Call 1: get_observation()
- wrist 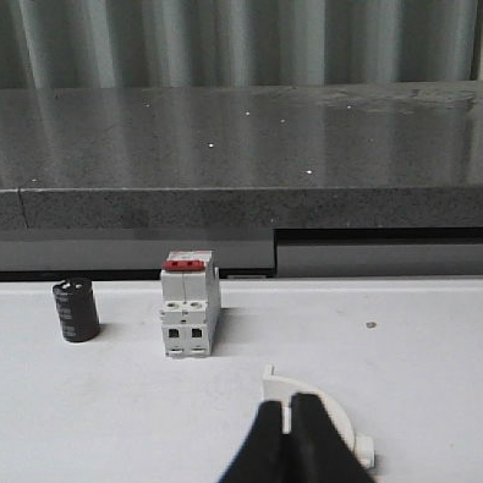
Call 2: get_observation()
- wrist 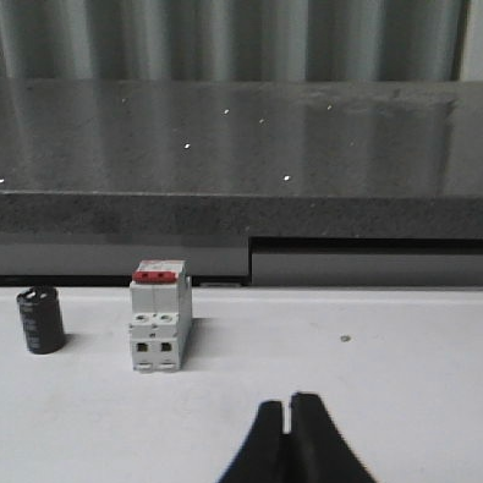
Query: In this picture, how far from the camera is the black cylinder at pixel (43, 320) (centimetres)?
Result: It's about 46.8 centimetres away.
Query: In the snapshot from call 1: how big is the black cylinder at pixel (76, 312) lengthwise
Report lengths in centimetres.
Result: Maybe 5.3 centimetres.
